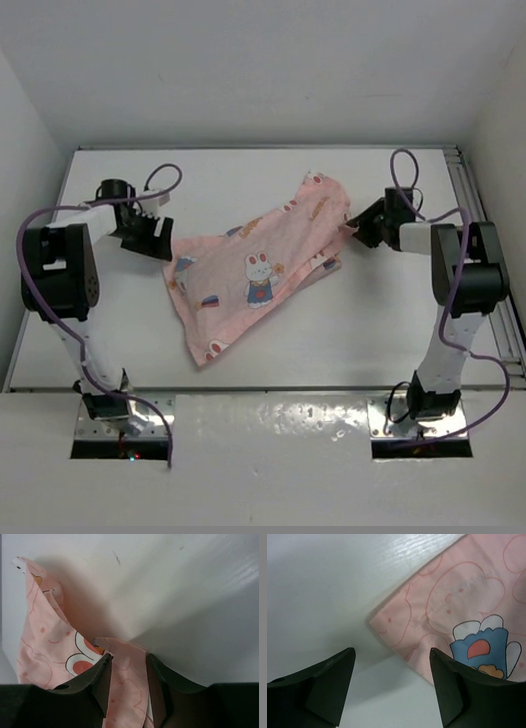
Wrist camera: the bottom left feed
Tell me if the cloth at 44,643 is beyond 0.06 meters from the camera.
yes
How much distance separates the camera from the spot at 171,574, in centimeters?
10.8 centimeters
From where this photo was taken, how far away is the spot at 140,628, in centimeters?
14.1 centimeters
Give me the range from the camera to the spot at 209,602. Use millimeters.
99 millimeters
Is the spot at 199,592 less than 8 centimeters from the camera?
no
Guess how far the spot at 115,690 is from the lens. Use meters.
0.156 meters
